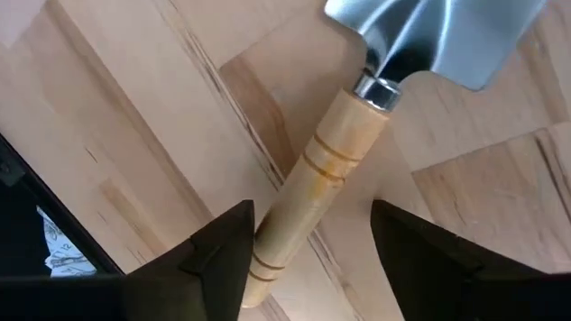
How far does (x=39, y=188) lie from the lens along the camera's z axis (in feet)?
0.534

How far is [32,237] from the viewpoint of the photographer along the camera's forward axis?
0.586 feet

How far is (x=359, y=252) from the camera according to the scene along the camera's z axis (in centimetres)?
11.4

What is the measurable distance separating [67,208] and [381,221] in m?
0.171

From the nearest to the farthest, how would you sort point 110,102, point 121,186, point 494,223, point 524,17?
1. point 524,17
2. point 494,223
3. point 110,102
4. point 121,186

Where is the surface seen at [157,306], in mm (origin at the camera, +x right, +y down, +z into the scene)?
(-18, 21, 42)

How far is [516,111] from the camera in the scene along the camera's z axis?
0.254ft

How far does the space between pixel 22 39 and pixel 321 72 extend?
12.5cm

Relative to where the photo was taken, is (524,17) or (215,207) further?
(215,207)

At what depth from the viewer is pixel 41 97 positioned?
132mm

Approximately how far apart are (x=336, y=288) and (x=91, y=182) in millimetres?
130

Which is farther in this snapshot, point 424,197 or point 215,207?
point 215,207

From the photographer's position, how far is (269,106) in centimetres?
10.0

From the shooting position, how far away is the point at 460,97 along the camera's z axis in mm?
80

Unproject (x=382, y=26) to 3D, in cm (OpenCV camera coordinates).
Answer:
(2.5, -3.4, 7.4)

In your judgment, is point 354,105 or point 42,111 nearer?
point 354,105

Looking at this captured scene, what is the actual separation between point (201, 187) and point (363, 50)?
0.084 meters

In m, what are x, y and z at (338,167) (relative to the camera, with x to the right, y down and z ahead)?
(0.015, 0.002, 0.083)

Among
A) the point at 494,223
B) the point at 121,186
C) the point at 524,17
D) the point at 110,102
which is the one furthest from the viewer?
the point at 121,186

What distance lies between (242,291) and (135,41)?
9.3 centimetres

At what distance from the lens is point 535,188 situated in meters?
0.084

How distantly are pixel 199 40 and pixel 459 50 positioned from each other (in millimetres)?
77

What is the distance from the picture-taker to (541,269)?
3.68 inches
